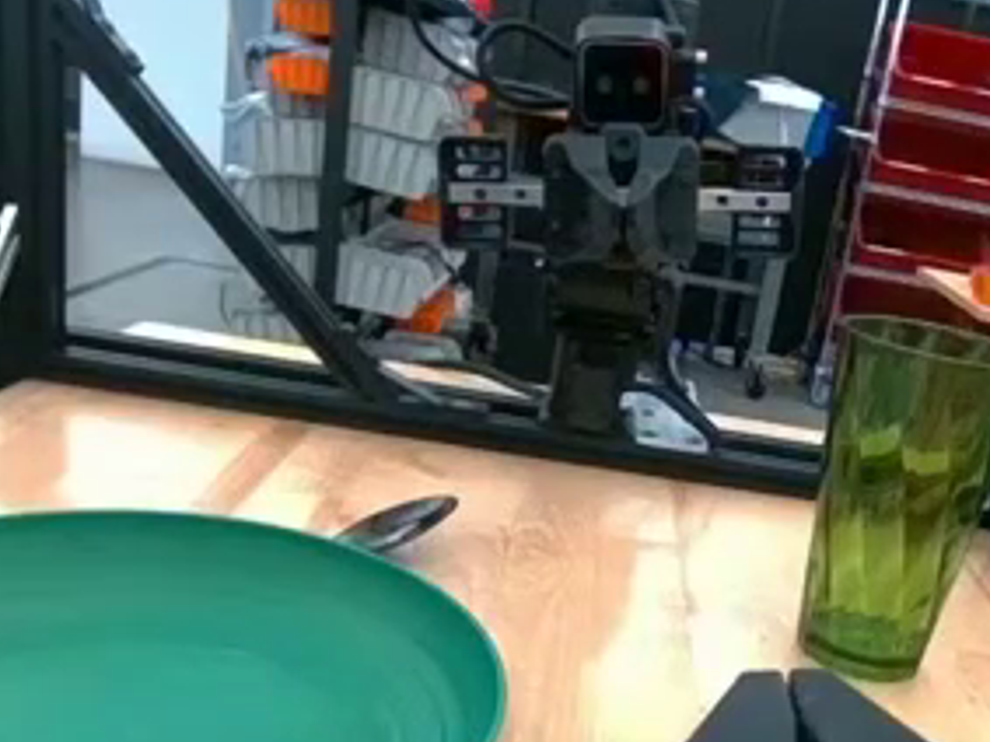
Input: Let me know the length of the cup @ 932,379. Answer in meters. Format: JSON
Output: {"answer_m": 0.167}
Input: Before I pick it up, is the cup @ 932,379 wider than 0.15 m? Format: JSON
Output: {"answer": false}
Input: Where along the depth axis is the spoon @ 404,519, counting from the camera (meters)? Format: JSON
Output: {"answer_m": 0.573}
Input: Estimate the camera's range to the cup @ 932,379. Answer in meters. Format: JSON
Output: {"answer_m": 0.489}
